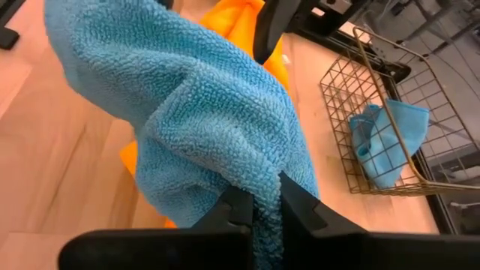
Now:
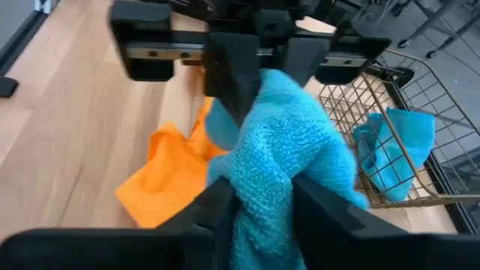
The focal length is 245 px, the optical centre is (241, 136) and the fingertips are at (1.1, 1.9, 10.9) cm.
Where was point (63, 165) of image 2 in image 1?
[66, 122]
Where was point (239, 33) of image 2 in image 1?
out of view
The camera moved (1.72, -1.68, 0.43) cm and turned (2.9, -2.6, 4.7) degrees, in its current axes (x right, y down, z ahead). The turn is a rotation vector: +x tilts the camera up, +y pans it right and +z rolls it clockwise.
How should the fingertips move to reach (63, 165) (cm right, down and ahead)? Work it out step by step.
In image 1: (66, 122)
Lens distortion: small
Corrected for the turn = (66, 122) rotated by (-2.9, 2.6, -4.7) degrees = (82, 148)
Parallax in x = 82 - 63 = 19 px
Pixels from centre = 82 - 241 = -159 px
Depth = (focal length × move right - pixels from centre × move ahead) / parallax = (245 × 1.72 - (-159) × 0.43) / 19 = (421.4 - (-68.37)) / 19 = 489.77 / 19 = 25.8 cm
Right of the camera ≈ -19.1 cm
Down from the camera ≈ 3.0 cm
Offset = (right, down, depth) - fingertips = (-19.1, 3.0, 25.8) - (1.1, 1.9, 10.9) = (-20.2, 1.1, 14.9) cm
If I closed now, would that point be between the fingertips? no
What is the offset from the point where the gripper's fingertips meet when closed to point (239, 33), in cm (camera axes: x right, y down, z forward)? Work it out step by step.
In image 1: out of view, so can't triangulate
Estimated depth ≈ 14.8 cm
Right of the camera = (x - centre x) × depth / focal length = (239 - 241) × 14.8 / 245 = -0.1 cm
Down from the camera = (y - centre y) × depth / focal length = (33 - 136) × 14.8 / 245 = -6.2 cm
Offset = (right, down, depth) - fingertips = (-0.1, -6.2, 14.8) - (1.1, 1.9, 10.9) = (-1.2, -8.1, 3.9) cm
If I closed now, would that point be between the fingertips? no
